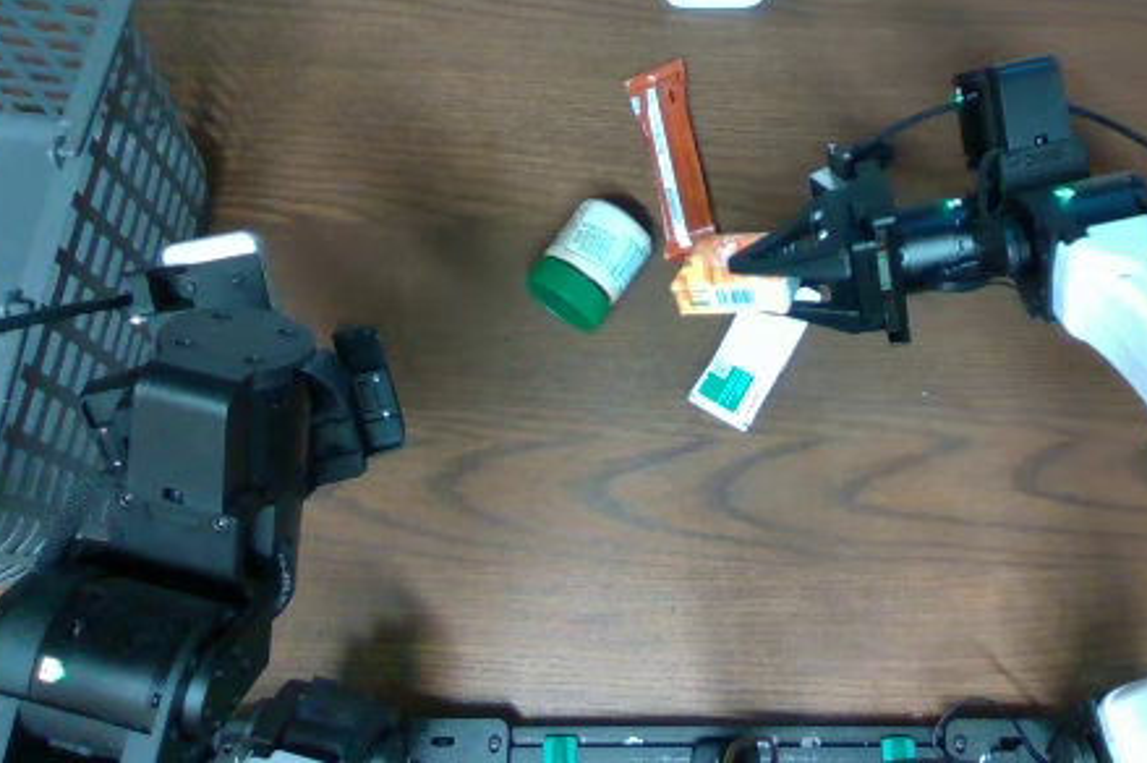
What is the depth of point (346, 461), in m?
0.58
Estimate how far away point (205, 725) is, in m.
0.42
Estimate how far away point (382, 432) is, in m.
0.60
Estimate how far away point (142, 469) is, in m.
0.43
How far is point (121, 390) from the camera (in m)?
0.56
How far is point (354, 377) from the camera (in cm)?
59.0
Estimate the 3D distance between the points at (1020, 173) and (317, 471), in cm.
41.3
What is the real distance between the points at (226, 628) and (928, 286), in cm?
44.5
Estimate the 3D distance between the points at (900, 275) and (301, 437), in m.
0.37
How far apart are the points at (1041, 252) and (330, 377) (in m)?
0.36
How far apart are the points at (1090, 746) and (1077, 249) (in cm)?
31.2
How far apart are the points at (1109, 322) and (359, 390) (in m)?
0.37
